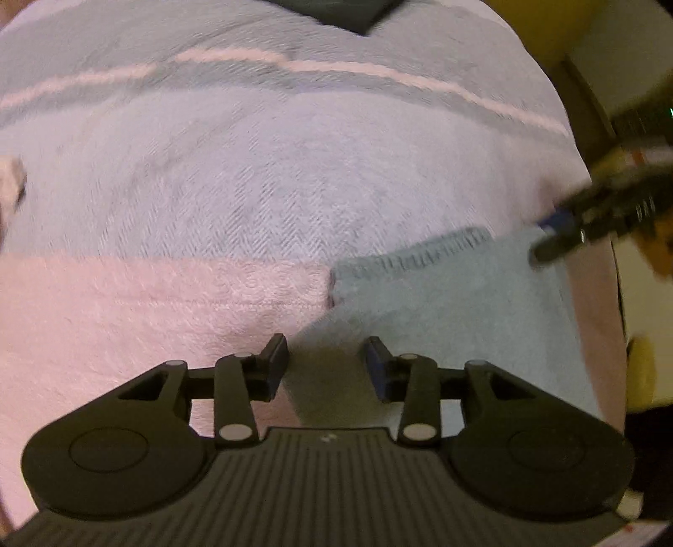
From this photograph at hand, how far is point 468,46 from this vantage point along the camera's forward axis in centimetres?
39.6

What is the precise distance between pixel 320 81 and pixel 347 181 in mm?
146

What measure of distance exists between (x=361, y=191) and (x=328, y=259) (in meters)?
0.074

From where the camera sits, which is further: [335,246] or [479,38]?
[479,38]

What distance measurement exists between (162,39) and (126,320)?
402mm

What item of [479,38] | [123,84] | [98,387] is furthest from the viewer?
[479,38]

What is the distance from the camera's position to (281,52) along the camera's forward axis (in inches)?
12.45

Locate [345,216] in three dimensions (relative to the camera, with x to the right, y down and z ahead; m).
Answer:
(0.008, -0.055, 0.265)

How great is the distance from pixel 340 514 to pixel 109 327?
246 millimetres

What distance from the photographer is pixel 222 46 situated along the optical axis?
30.8 cm

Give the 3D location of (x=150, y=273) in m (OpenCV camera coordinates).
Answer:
(-0.150, -0.007, 0.225)

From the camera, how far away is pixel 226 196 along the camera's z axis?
25.3 centimetres

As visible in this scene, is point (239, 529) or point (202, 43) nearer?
point (239, 529)

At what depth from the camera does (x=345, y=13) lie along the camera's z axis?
0.341m

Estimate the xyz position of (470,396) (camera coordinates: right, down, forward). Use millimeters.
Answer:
(41, 35, 86)

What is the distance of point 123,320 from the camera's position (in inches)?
8.28

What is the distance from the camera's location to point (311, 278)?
24.5cm

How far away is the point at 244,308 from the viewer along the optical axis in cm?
23.0

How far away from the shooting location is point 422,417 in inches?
2.88

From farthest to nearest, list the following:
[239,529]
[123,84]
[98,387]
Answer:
[123,84] → [98,387] → [239,529]

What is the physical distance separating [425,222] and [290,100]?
19.1 cm

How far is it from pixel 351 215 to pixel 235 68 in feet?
0.785

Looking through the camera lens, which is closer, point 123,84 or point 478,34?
point 123,84
